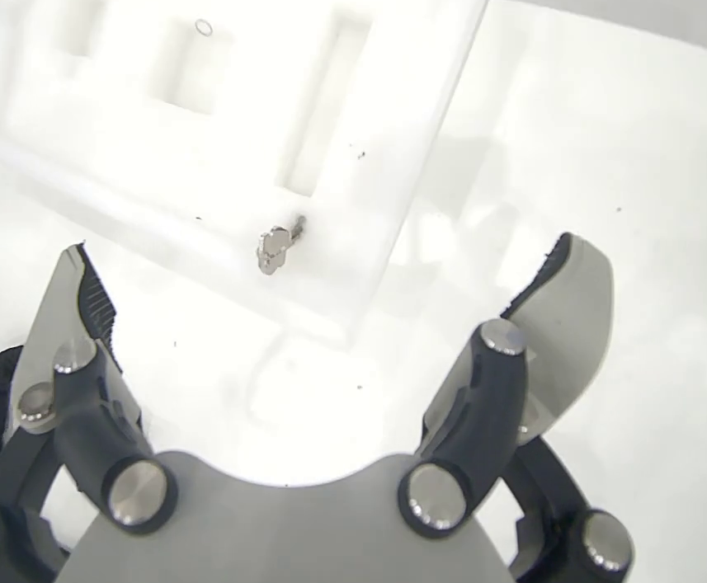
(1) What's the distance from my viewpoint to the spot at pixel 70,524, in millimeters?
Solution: 331
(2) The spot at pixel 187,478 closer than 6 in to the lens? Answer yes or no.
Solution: Yes
